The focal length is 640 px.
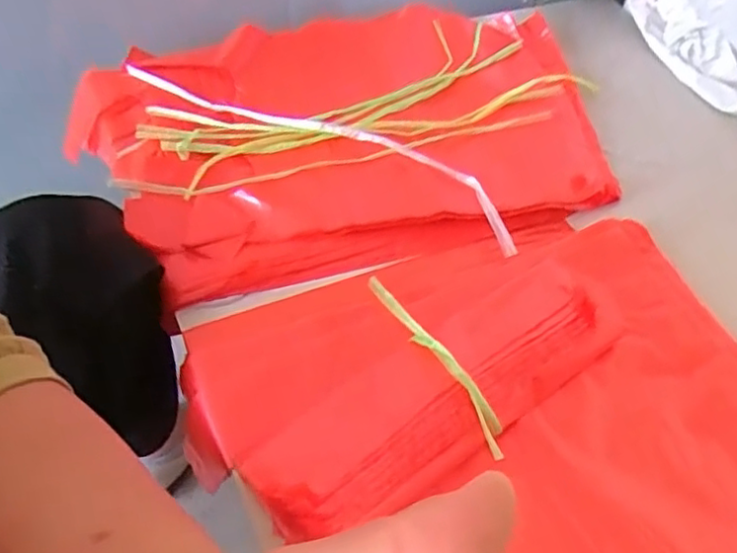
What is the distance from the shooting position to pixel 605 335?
0.597 m

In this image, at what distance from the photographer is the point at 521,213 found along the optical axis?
694mm

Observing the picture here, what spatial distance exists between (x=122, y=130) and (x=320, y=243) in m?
0.262

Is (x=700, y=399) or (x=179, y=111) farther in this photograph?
(x=179, y=111)

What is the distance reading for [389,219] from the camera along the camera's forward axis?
675 mm

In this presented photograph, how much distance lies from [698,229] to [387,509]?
19.76 inches

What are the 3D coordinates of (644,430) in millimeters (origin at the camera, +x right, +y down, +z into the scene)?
(254, 141, 571)

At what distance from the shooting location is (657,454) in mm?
559

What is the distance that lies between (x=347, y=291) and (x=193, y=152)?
233 mm

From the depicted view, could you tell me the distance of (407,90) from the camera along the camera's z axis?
75.4 centimetres

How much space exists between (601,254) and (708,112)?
35.1 cm

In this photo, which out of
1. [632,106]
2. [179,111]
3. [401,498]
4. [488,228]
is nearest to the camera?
[401,498]

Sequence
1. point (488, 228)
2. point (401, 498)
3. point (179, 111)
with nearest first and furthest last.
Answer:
point (401, 498), point (488, 228), point (179, 111)

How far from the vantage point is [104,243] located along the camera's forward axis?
57.5 cm

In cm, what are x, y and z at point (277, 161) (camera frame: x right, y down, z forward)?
(-9.8, -12.4, 71.0)

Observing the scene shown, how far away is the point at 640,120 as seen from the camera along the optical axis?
82.1 cm

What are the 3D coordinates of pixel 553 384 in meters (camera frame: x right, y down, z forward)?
(0.168, 0.098, 0.568)

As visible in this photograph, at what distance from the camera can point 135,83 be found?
30.86 inches

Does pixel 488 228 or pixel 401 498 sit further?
pixel 488 228

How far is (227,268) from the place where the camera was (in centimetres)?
62.7

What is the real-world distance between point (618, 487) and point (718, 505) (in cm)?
8.5

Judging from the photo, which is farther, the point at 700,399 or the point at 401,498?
the point at 700,399

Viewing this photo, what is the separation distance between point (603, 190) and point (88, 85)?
1.927ft
